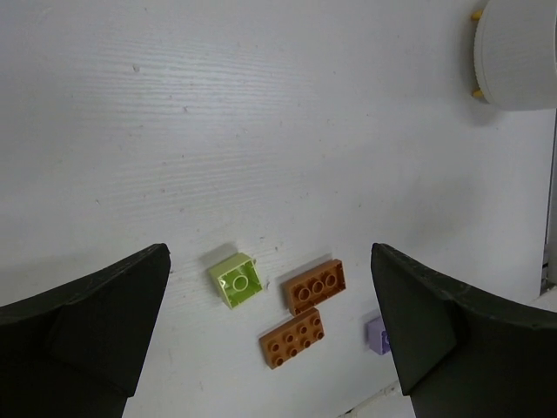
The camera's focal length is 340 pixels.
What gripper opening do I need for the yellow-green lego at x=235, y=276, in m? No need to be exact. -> A gripper closing on the yellow-green lego at x=235, y=276 needs an opening of about 0.03 m.
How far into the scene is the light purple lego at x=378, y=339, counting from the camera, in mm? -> The z-distance from the camera to the light purple lego at x=378, y=339 is 370 mm.
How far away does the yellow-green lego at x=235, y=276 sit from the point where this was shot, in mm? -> The camera sees the yellow-green lego at x=235, y=276 at a depth of 267 mm.
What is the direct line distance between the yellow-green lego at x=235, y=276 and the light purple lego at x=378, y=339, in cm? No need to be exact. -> From the yellow-green lego at x=235, y=276 to the light purple lego at x=378, y=339 it is 20 cm.
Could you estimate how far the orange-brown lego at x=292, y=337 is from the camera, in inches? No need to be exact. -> In this image, the depth of the orange-brown lego at x=292, y=337 is roughly 12 in.
